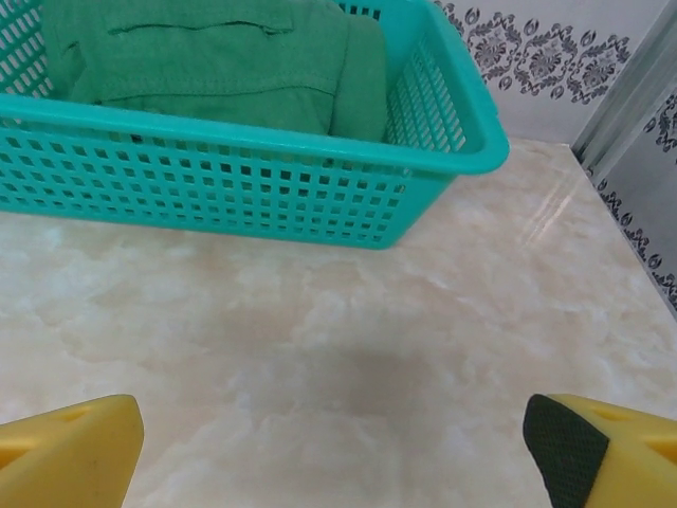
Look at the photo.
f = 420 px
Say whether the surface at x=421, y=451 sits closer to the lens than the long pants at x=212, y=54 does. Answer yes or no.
Yes
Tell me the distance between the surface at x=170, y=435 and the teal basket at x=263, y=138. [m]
Approximately 0.149 m
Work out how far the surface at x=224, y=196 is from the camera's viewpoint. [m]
Approximately 0.248 m
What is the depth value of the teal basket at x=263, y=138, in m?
Approximately 0.192 m
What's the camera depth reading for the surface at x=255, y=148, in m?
Approximately 0.208 m
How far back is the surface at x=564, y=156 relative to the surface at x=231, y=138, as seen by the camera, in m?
Approximately 0.252 m
